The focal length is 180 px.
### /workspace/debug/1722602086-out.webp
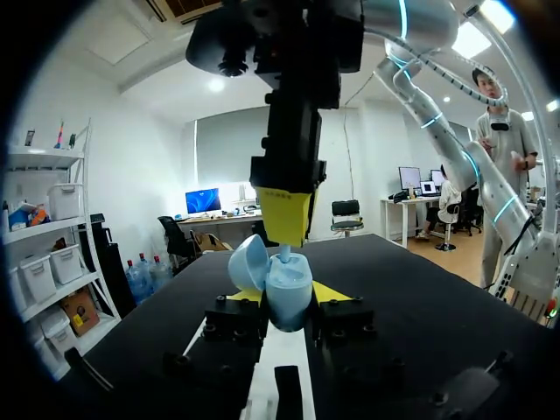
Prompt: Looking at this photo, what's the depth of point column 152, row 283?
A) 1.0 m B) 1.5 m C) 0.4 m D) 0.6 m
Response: B

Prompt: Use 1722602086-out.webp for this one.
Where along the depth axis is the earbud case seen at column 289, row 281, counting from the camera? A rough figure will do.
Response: 0.1 m

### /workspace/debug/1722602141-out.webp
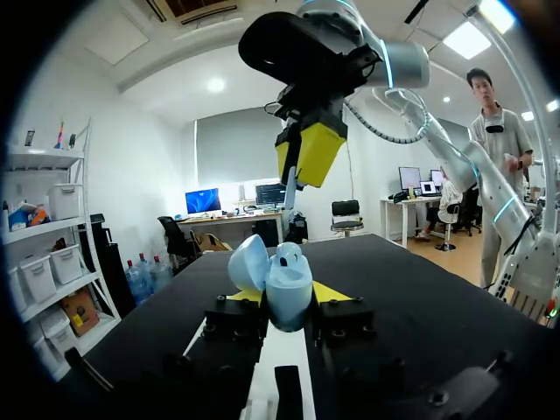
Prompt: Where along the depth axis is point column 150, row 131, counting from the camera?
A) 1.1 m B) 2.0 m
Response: B

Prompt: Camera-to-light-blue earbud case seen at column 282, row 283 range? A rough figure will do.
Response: 0.1 m

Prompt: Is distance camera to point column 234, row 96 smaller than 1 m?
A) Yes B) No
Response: B

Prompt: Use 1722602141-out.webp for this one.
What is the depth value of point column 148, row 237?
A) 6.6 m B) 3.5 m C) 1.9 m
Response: C

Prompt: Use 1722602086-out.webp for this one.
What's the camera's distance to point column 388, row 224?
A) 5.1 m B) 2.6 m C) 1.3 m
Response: B

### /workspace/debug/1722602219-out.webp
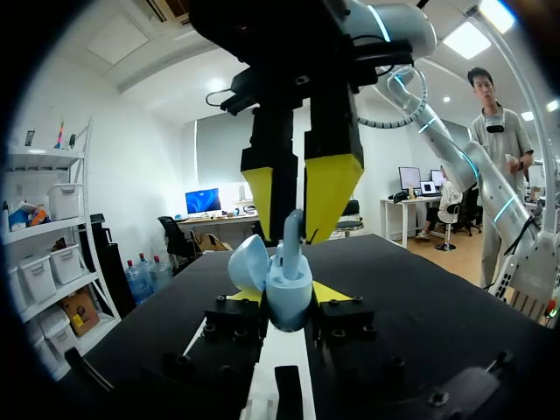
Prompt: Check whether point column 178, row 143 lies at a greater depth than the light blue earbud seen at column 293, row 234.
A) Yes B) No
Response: A

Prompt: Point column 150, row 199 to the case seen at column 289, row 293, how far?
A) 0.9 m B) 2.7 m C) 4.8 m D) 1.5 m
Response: B

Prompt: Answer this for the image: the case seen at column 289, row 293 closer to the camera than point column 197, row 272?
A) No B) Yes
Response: B

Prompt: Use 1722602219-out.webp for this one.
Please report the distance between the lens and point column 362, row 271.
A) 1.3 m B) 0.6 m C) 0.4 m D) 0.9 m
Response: C

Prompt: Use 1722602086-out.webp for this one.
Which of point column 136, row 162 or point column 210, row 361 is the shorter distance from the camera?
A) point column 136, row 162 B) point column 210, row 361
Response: B

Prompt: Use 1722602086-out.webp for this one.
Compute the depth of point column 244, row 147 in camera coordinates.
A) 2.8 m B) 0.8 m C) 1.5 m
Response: A

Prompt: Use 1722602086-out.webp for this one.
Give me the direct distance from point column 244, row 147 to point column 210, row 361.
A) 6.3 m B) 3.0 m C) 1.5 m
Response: B

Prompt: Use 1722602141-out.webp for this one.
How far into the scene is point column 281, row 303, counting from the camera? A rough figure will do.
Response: 0.1 m

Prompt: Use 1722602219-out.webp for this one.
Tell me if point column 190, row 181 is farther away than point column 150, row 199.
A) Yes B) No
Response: A

